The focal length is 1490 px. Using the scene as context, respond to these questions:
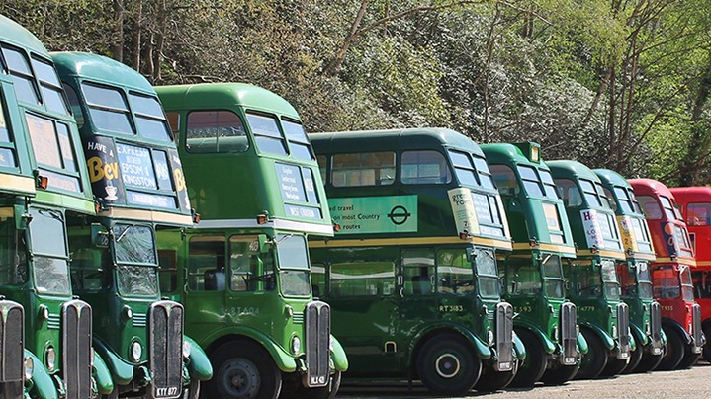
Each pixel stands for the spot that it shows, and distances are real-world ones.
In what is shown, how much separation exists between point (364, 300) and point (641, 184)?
1121cm

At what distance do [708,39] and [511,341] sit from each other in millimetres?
23904

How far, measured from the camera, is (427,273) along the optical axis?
22.0 metres

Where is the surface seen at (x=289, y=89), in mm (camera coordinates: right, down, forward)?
(-1307, -2175, 29477)

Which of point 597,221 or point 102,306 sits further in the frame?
point 597,221

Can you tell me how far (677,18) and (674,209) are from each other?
13.3 m

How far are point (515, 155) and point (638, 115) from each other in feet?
73.0

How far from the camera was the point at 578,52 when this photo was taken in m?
49.8

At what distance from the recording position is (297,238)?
18061 millimetres

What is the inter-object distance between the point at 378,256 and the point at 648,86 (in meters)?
25.7

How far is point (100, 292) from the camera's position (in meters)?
14.9

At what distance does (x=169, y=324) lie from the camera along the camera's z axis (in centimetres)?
1538

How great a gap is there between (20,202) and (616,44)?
29745 mm

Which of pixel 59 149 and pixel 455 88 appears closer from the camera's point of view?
pixel 59 149

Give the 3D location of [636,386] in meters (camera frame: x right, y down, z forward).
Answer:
(4.57, 3.05, 24.38)

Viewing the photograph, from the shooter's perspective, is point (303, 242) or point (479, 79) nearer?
point (303, 242)

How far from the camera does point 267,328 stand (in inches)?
684

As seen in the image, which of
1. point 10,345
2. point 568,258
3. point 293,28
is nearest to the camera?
point 10,345

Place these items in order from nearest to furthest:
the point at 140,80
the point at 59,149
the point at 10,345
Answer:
1. the point at 10,345
2. the point at 59,149
3. the point at 140,80

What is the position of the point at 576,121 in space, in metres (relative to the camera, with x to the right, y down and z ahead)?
(6.47, -2.28, 44.09)

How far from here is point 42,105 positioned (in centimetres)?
1332

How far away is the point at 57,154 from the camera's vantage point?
13.5 m

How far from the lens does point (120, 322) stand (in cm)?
1475
